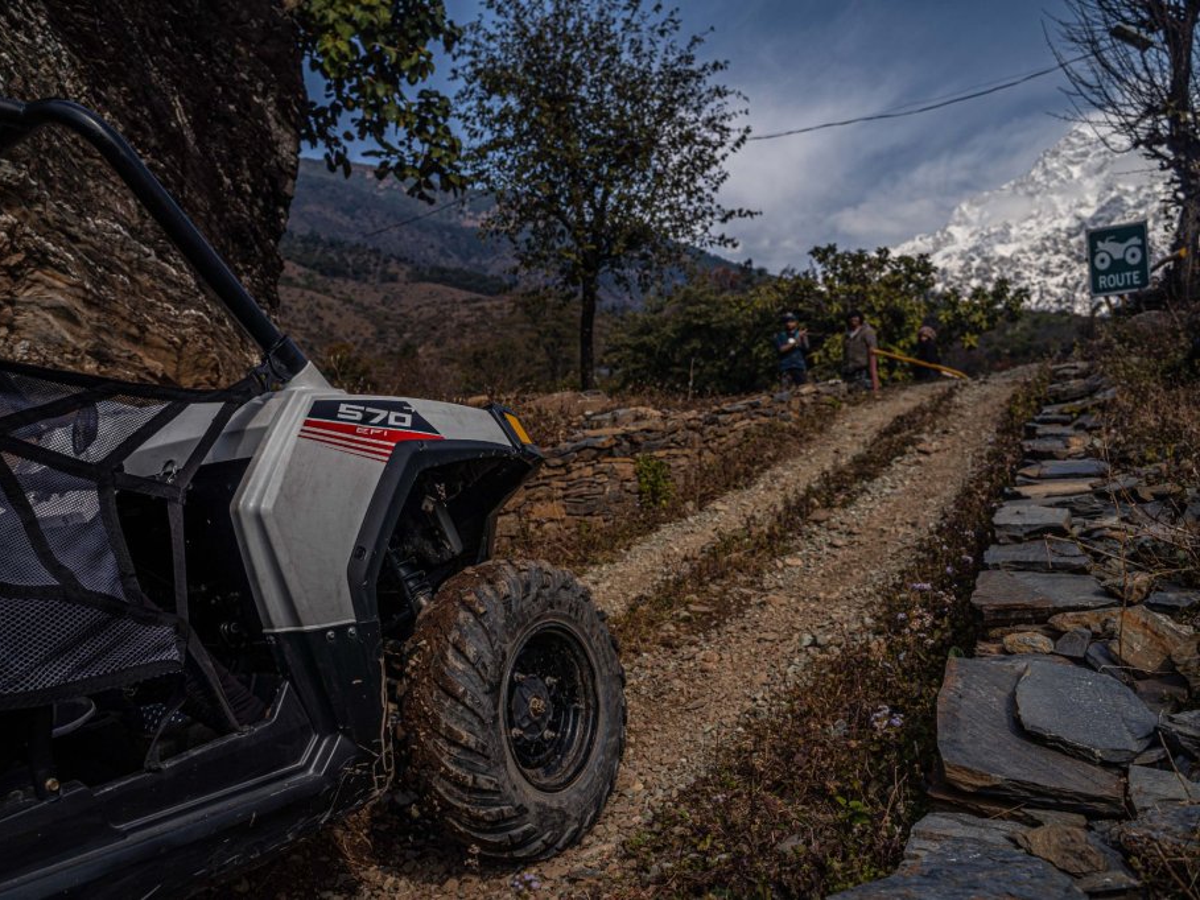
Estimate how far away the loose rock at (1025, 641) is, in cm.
331.1
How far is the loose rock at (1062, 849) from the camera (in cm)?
208.0
